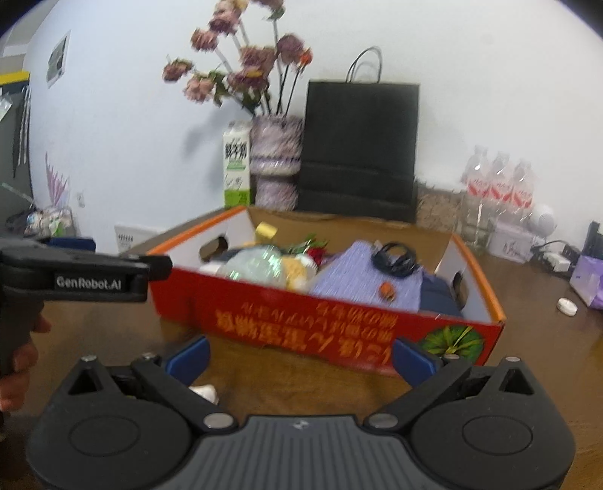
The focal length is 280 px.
Tell which is farther away: the spot at pixel (509, 288) or the spot at pixel (466, 252). Reply in plain English.
Answer:
It's the spot at pixel (509, 288).
Tell which is farther away: the spot at pixel (98, 349) or the spot at pixel (438, 397). Reply in plain English.
Answer:
It's the spot at pixel (98, 349).
Tell which is farther away: the spot at pixel (375, 251) or the spot at pixel (536, 278). Reply in plain English.
Answer:
It's the spot at pixel (536, 278).
Now find how far the spot at pixel (536, 278) is from the spot at pixel (509, 288). Reply in plain English.
Answer:
About 0.123 meters.
